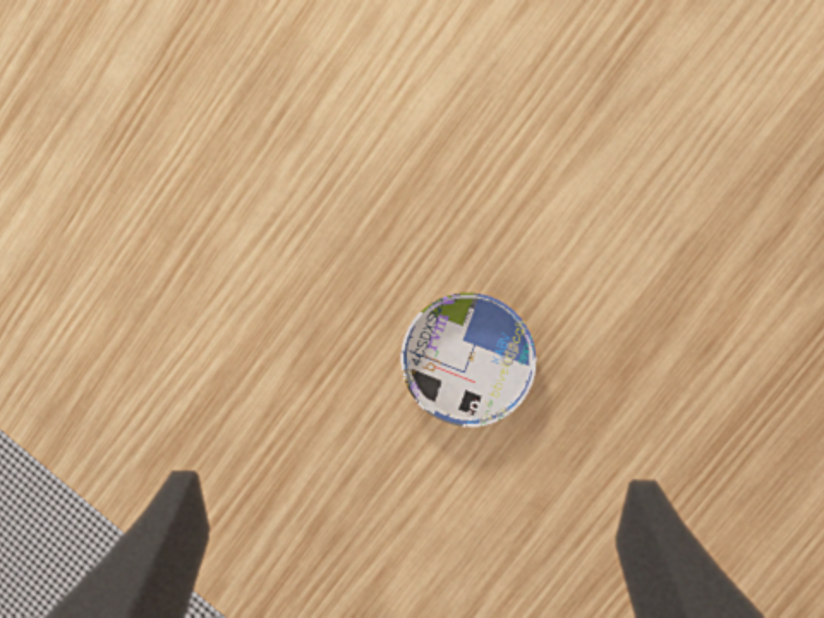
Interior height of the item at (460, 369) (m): 0.010
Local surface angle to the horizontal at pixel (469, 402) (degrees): 0
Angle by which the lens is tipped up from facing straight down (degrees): 8
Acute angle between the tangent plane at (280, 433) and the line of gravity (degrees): 90
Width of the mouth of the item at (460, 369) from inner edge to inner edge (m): 0.057
